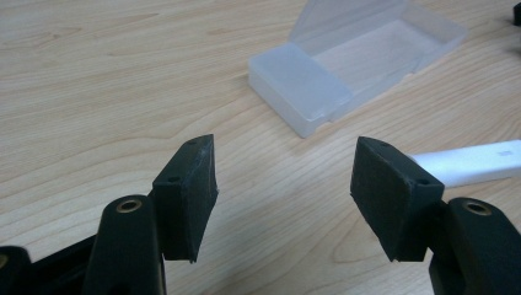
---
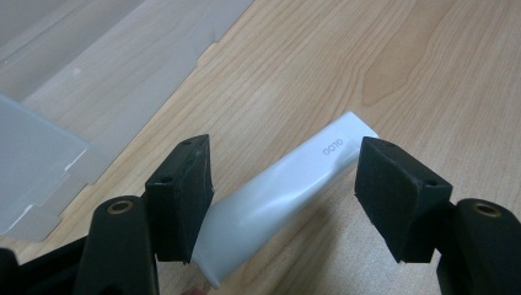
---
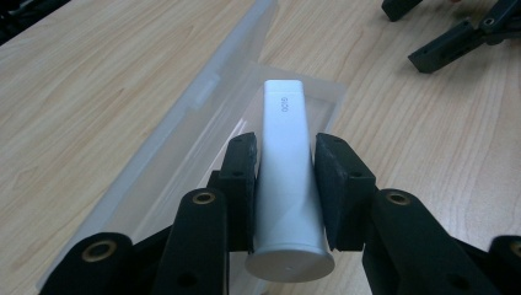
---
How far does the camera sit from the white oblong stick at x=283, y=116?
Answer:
12.5 cm
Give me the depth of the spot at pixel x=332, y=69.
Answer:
22.4 cm
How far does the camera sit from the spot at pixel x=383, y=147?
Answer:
18.2 cm
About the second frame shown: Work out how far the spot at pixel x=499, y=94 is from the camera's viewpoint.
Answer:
15.2 cm
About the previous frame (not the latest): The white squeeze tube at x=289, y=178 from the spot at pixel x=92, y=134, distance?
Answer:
10.3 cm
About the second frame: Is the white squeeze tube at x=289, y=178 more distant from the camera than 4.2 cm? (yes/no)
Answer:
yes
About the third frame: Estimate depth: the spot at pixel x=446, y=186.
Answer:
16.3 cm
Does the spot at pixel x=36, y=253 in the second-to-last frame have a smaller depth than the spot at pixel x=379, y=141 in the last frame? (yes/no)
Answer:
yes
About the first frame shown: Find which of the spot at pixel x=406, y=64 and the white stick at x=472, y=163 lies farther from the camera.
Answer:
the spot at pixel x=406, y=64
